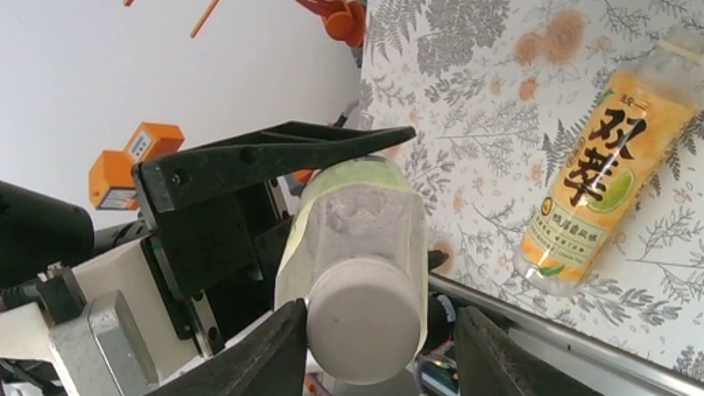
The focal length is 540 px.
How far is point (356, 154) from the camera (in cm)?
25.3
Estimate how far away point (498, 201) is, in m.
0.55
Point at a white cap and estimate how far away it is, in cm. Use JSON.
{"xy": [364, 320], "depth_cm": 14.4}
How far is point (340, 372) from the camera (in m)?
0.15
